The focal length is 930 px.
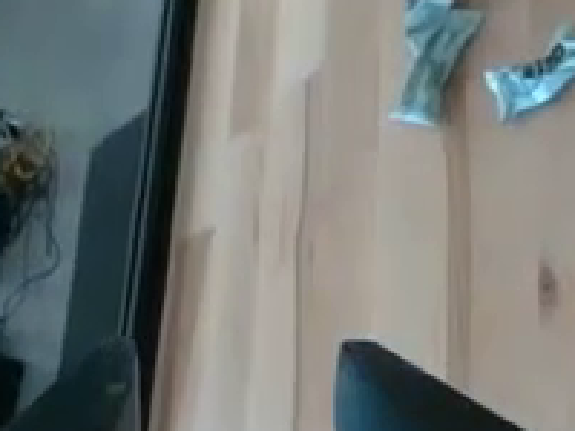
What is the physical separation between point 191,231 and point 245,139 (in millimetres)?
68

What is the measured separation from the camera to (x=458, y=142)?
1.386 ft

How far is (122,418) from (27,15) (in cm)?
392.4

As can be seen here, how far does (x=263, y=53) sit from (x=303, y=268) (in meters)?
0.156

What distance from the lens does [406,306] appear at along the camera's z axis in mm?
416

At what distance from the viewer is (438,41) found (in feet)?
1.430

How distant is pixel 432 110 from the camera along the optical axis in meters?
0.432

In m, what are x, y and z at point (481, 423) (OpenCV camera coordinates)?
(0.017, 0.019, 0.086)

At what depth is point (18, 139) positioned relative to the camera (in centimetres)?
336.1

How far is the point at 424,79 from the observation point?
1.424 ft

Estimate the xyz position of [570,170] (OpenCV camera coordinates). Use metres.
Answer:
(0.105, -0.017, 0.372)

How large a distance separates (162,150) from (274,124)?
0.109 metres

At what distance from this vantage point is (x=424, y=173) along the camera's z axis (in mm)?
432

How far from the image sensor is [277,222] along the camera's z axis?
20.04 inches

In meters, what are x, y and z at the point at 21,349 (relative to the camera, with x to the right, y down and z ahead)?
(-0.852, 0.428, 2.890)

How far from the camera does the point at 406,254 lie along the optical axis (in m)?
0.425
